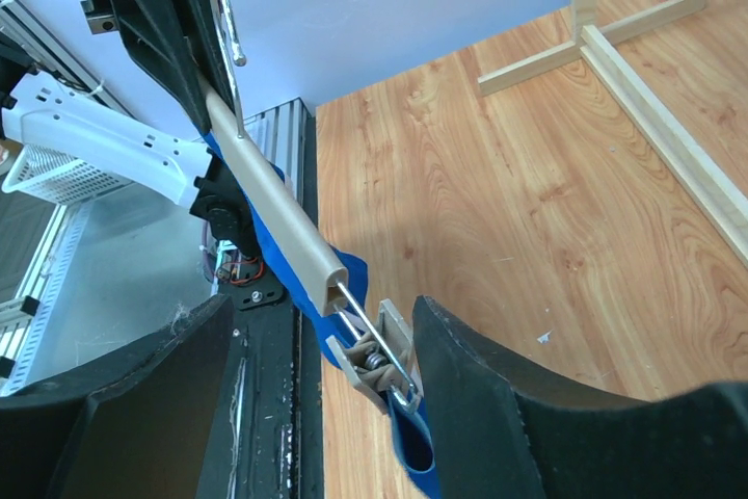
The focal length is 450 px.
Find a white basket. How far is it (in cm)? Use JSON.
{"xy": [49, 176], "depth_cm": 82.7}
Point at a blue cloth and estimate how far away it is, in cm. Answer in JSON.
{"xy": [417, 430], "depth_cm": 14.8}
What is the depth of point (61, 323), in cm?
71.7
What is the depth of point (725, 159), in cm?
42.6
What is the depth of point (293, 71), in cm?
74.2
